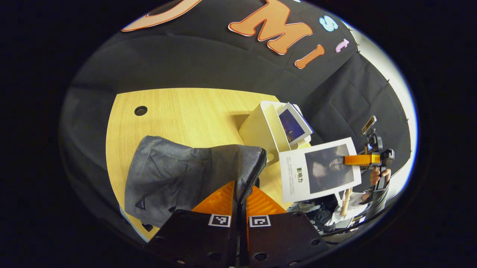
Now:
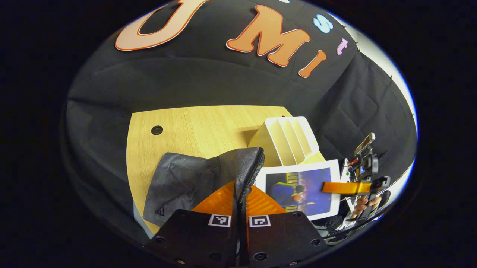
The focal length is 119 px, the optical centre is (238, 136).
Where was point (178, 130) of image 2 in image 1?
[164, 111]
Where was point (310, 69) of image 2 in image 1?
[306, 61]
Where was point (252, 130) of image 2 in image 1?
[243, 115]
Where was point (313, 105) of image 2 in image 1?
[304, 97]
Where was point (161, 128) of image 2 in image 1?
[145, 108]
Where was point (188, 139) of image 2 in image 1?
[174, 120]
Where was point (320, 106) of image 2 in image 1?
[310, 99]
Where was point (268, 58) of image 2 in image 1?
[267, 44]
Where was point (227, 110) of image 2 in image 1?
[218, 93]
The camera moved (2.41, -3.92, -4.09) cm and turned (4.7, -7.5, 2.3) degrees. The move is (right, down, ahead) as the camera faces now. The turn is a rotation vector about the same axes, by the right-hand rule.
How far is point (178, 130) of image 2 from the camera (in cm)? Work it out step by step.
Match in image 1: (164, 111)
Lens distortion: too large to triangulate
Estimated depth ≈ 50.1 cm
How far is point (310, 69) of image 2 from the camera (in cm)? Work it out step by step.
Match in image 1: (306, 61)
Lens distortion: too large to triangulate
Estimated depth ≈ 58.2 cm
